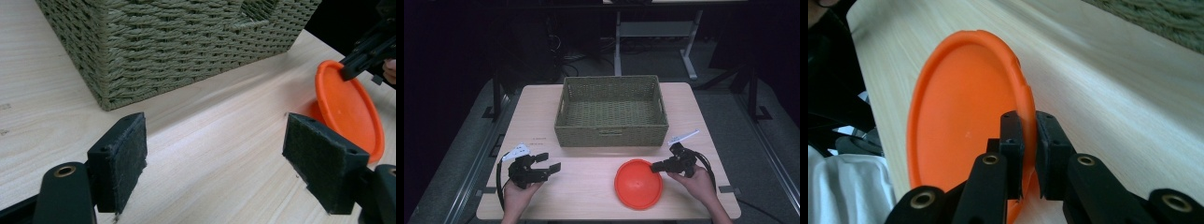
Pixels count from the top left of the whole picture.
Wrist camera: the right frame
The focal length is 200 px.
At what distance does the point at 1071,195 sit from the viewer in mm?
66

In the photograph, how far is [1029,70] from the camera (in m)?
0.175

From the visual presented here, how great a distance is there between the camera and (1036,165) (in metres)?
0.087

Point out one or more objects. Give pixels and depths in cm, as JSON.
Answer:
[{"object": "orange plate", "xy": [962, 116], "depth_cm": 16.5}]

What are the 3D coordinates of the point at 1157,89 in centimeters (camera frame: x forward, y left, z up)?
(12.5, -9.5, 1.4)

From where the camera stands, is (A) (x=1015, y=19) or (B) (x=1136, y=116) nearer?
(B) (x=1136, y=116)

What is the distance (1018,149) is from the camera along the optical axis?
2.87 inches

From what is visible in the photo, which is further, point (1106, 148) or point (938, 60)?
point (938, 60)

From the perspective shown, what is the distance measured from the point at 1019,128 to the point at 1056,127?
16 millimetres

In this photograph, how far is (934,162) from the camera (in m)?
0.177

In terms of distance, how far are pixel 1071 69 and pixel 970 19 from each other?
0.148m

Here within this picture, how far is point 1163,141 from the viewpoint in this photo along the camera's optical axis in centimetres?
11.5

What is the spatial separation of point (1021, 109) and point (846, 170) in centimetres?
30.8

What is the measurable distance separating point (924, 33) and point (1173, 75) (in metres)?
0.278

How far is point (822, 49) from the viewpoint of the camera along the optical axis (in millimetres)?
349

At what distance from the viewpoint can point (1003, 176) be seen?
0.197 feet

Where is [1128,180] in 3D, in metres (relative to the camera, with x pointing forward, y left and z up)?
(0.116, -0.071, -0.039)
